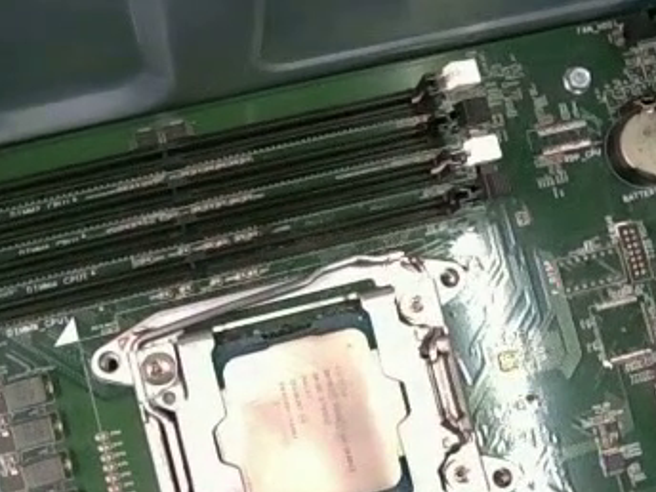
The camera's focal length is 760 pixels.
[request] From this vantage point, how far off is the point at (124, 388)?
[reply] I'd estimate 19.3 centimetres.
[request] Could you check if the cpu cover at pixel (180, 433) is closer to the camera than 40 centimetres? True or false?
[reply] true
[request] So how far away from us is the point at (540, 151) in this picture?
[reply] Approximately 22.2 centimetres.
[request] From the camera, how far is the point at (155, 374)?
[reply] Estimated at 19.0 centimetres.
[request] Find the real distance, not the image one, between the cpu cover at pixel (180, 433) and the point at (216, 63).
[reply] ~9.4 centimetres
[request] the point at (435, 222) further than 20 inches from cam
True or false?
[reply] false
